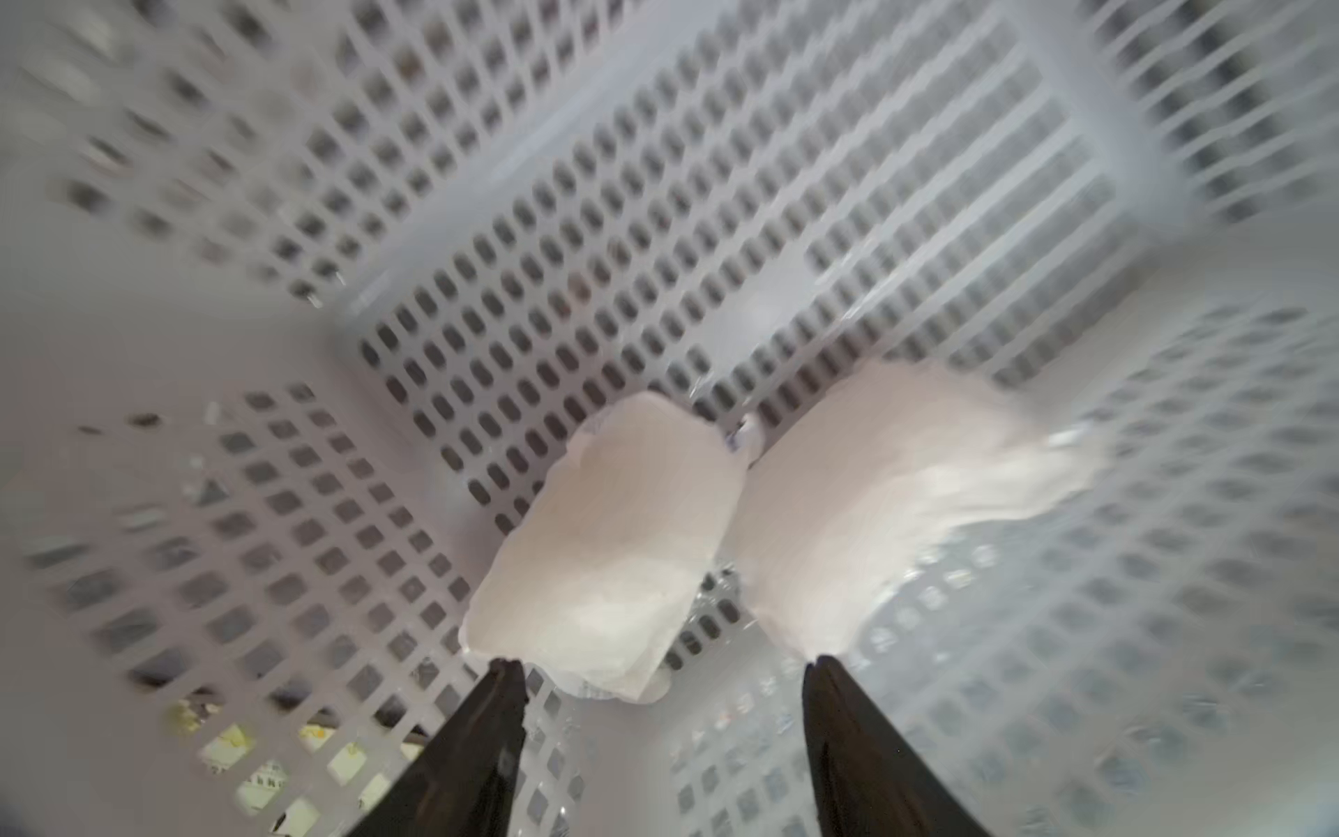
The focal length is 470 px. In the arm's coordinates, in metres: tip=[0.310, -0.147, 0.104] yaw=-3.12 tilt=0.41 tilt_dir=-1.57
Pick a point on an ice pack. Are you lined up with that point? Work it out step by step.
Ice pack: at (609, 536)
Spot straight below the gripper: (663, 584)
Gap right in the picture ≈ -0.017 m
Gap up in the picture ≈ 0.013 m
Picture right, in the arm's axes = (cos(yaw), sin(yaw)) = (cos(-3.12), sin(-3.12)) = (-1.000, -0.022)
Picture up, in the arm's axes = (-sin(yaw), cos(yaw)) = (0.022, -1.000)
Move = gap right * picture right + gap up * picture up = -0.017 * (-1.000, -0.022) + 0.013 * (0.022, -1.000) = (0.017, -0.013) m
Target = tip + move = (0.310, -0.147) + (0.017, -0.013) = (0.327, -0.160) m
Length of the move = sqrt(0.017^2 + (-0.013)^2) = 0.021 m
Lined up (within 0.02 m)? 0.021 >= 0.02, so no
